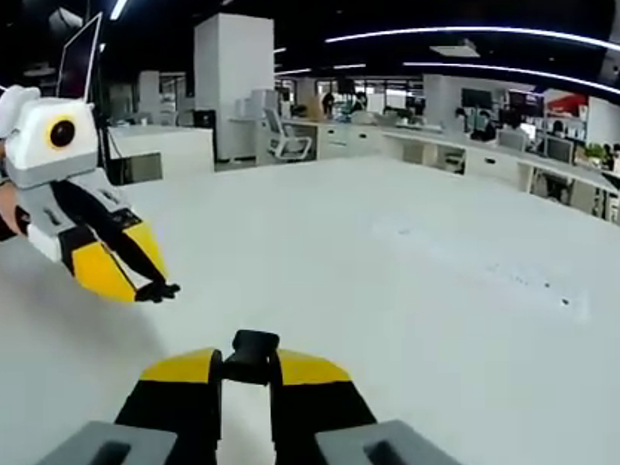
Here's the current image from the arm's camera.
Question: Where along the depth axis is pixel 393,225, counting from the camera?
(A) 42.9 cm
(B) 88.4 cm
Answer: (A)

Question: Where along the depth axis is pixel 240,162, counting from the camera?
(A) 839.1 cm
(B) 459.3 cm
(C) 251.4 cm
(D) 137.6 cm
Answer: (B)

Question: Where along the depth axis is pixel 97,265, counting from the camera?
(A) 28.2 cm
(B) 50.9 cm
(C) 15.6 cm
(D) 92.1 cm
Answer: (C)

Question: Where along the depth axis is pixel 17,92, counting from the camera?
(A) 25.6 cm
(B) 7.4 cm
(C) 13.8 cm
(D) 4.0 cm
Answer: (C)

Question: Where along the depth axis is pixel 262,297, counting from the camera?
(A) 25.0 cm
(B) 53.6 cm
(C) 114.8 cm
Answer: (A)

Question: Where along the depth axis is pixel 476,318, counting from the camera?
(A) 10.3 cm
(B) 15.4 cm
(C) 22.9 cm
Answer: (C)

